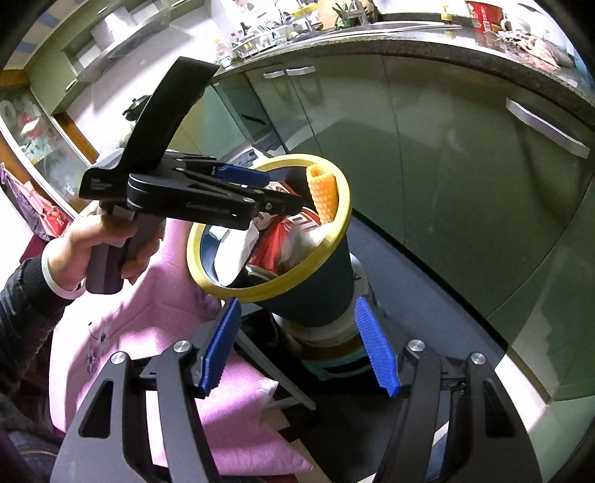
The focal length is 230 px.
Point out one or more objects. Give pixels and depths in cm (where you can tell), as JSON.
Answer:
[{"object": "dark stone countertop", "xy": [483, 48]}, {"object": "pink quilted cloth", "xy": [156, 297], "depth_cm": 20.3}]

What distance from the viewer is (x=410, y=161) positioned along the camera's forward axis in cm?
48.0

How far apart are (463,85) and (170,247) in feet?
1.577

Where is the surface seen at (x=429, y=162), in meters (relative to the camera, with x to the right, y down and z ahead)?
(0.292, -0.183, 0.425)

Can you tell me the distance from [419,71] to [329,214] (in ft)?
1.026

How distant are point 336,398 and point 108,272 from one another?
0.774m

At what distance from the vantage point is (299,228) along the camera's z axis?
271 millimetres

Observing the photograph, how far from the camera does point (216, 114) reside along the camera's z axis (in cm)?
160.5

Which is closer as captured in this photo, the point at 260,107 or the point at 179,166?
the point at 179,166

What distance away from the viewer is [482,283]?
0.496m

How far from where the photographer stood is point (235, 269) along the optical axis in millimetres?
254

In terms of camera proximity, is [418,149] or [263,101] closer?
[418,149]

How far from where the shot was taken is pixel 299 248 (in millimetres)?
257

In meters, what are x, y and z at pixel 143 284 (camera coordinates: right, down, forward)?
(-0.180, 0.046, 0.222)

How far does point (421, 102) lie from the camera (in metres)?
0.323

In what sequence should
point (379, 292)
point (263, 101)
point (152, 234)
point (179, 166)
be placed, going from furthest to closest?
1. point (263, 101)
2. point (379, 292)
3. point (152, 234)
4. point (179, 166)

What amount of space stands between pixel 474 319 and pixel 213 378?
862mm

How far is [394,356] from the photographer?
7.0 cm
